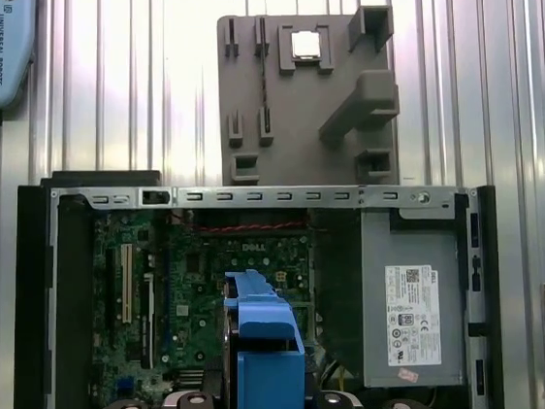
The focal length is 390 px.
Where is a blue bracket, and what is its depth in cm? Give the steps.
Pixel: (270, 376)
Edges: (238, 358), (303, 351)
Size in the image = sqrt((303 - 238)**2 + (358 - 351)**2) = 65 px
Actual size ~ 2.1 cm
Depth = focal length * actual size / size in the image = 390 * 2.1 / 65 = 12.6 cm
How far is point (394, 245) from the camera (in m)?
0.30
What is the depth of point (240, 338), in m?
0.12
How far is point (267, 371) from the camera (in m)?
0.12
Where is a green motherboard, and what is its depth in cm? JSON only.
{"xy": [160, 268], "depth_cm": 38.4}
